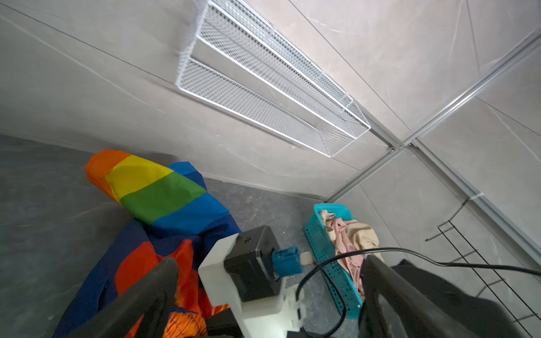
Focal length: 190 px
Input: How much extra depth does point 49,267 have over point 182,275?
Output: 8.5 cm
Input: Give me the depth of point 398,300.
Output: 6.6 cm
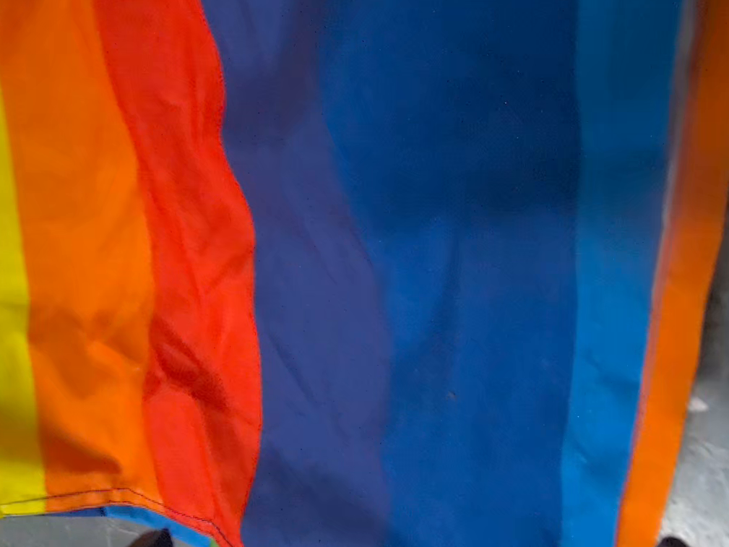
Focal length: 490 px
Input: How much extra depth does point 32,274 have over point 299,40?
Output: 10.1 cm
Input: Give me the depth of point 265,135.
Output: 15.9 cm
